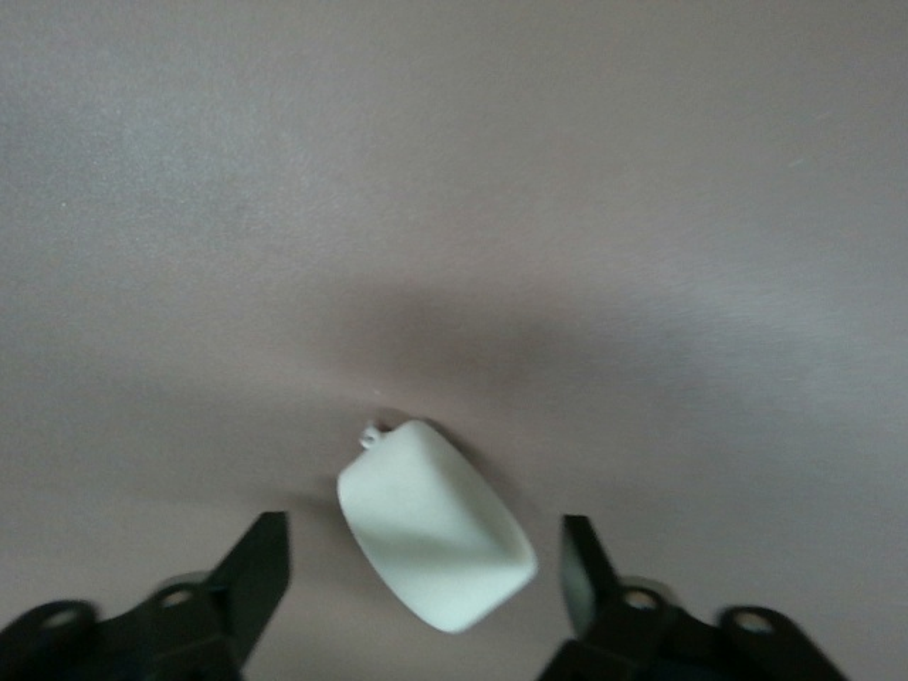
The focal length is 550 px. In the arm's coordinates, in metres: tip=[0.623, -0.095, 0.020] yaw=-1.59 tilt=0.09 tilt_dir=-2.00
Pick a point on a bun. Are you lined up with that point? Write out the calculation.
Bun: pixel (437, 527)
Where the gripper would land: (423, 554)
Offset right in the image ≈ 0.005 m
Offset up in the image ≈ 0.012 m
Image right, in the arm's axes = (cos(yaw), sin(yaw)) = (cos(-1.59), sin(-1.59)) = (-0.019, -1.000)
Image up, in the arm's axes = (-sin(yaw), cos(yaw)) = (1.000, -0.019)
Move = offset right × image right + offset up × image up = 0.005 × (-0.019, -1.000) + 0.012 × (1.000, -0.019) = (0.012, -0.005) m
Target = tip + move = (0.623, -0.095) + (0.012, -0.005) = (0.635, -0.100) m
Distance to move = √(0.012² + (-0.005)²) = 0.013 m
Lined up (within 0.02 m)? 0.013 < 0.02, so yes
